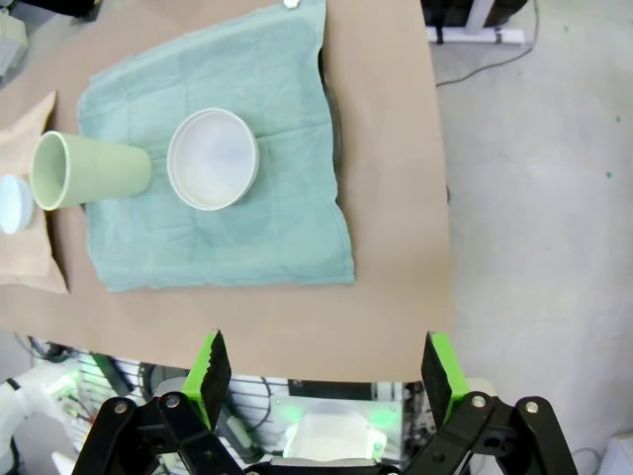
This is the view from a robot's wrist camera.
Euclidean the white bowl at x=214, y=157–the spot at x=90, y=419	0.83 m
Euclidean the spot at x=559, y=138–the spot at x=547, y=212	0.28 m
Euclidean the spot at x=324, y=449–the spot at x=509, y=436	0.48 m
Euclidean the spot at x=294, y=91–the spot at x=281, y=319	0.28 m
